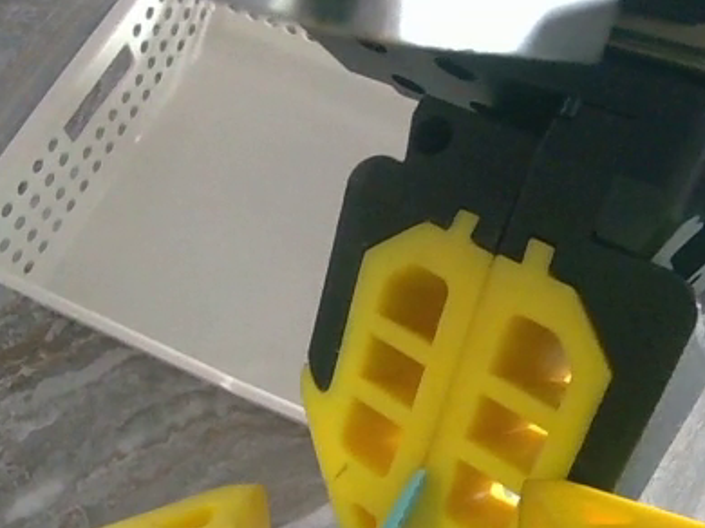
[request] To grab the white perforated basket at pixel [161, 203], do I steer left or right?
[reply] left
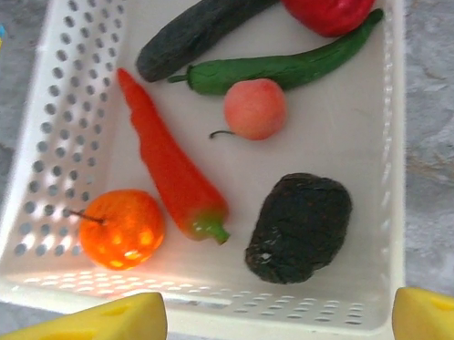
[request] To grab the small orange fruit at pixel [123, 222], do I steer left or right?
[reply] left
